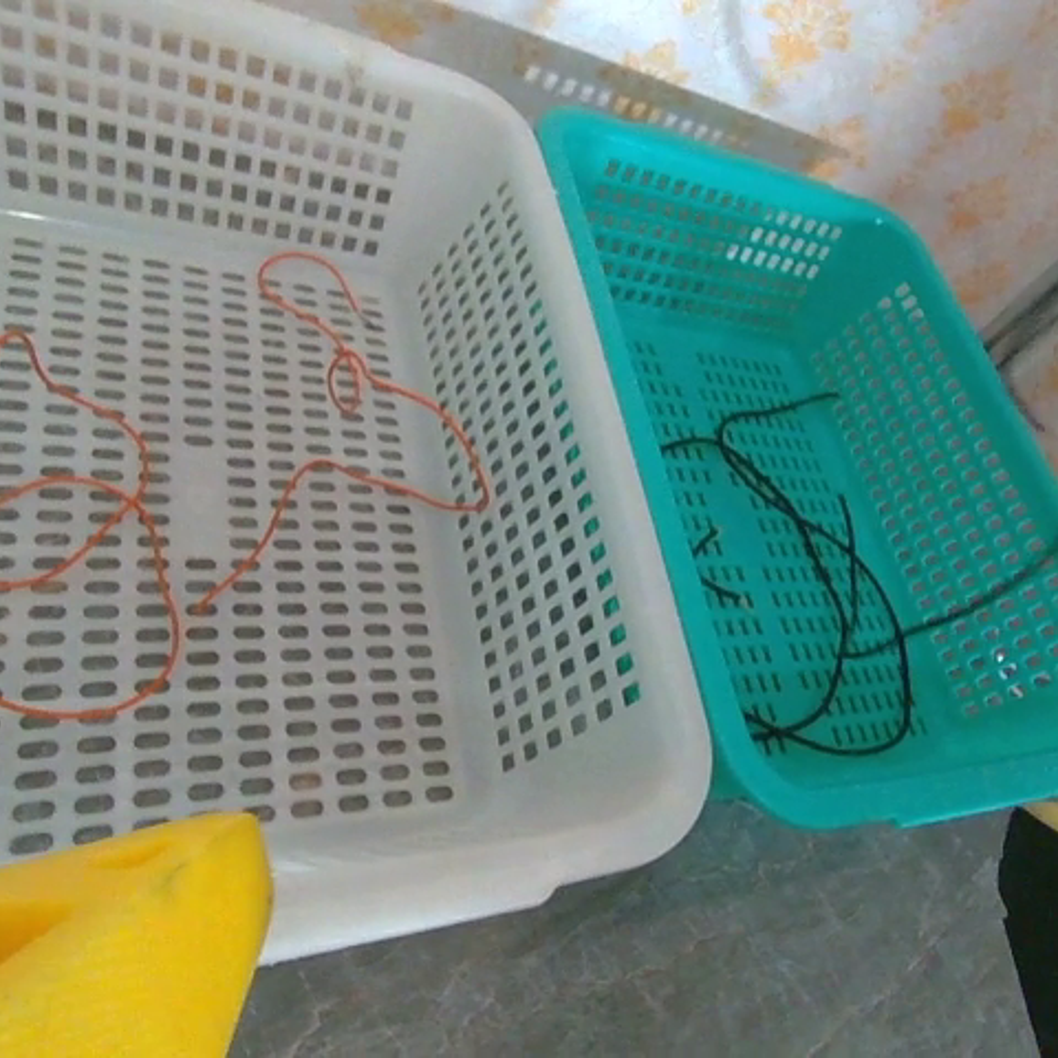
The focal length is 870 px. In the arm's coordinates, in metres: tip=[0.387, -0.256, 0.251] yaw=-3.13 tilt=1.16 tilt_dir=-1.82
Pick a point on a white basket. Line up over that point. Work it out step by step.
White basket: at (446, 704)
Where the gripper would land: (255, 1051)
Error right in the picture ≈ 0.042 m
Error up in the picture ≈ 0.120 m
Picture right, in the arm's axes = (cos(yaw), sin(yaw)) = (cos(-3.13), sin(-3.13)) = (-1.000, -0.012)
Picture up, in the arm's axes = (-sin(yaw), cos(yaw)) = (0.012, -1.000)
Move = error right × picture right + error up × picture up = 0.042 × (-1.000, -0.012) + 0.120 × (0.012, -1.000) = (-0.041, -0.121) m
Target = tip + move = (0.387, -0.256) + (-0.041, -0.121) = (0.346, -0.377) m
Length of the move = √((-0.041)² + (-0.121)²) = 0.128 m
Already lined up (within 0.02 m)? 0.128 ≥ 0.02, so no
